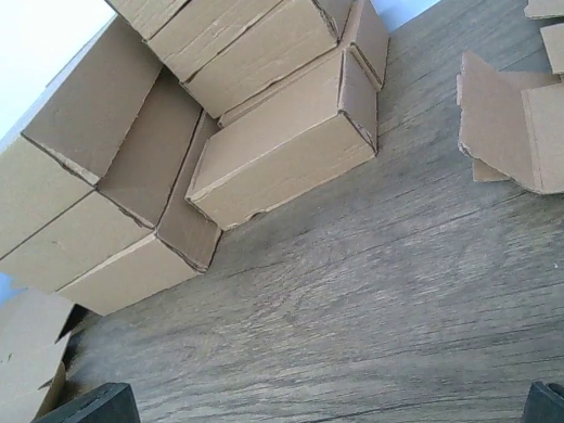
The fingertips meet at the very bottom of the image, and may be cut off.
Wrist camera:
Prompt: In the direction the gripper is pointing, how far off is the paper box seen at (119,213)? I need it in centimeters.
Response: 27.0 cm.

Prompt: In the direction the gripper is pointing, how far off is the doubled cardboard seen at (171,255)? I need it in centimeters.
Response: 28.6 cm.

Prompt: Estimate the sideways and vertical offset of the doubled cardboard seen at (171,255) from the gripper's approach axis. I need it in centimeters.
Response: It's 14.7 cm left and 9.6 cm down in the gripper's frame.

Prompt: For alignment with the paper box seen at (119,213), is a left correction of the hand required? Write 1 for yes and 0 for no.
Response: 1

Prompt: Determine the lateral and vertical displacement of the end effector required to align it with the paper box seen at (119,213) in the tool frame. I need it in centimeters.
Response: To center the paper box seen at (119,213) on the tool axis, the gripper moves 18.0 cm left and 4.9 cm down.

